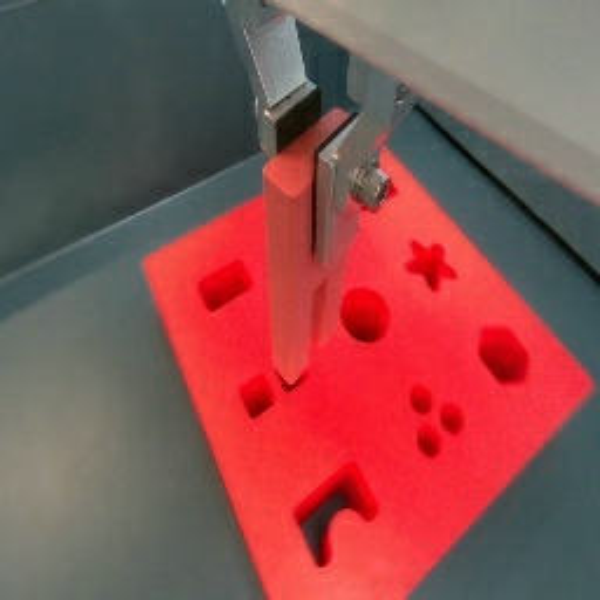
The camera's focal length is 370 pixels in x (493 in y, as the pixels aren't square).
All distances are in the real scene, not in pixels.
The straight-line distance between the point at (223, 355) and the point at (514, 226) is 31.7 cm.
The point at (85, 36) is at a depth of 28.2 cm.
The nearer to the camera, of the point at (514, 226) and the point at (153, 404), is the point at (153, 404).
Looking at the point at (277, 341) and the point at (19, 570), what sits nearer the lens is the point at (277, 341).
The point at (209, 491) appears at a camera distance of 25.1 cm.
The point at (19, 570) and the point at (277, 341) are 20.1 cm apart.
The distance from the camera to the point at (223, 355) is 24.1 cm.
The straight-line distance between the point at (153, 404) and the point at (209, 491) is 6.8 cm.
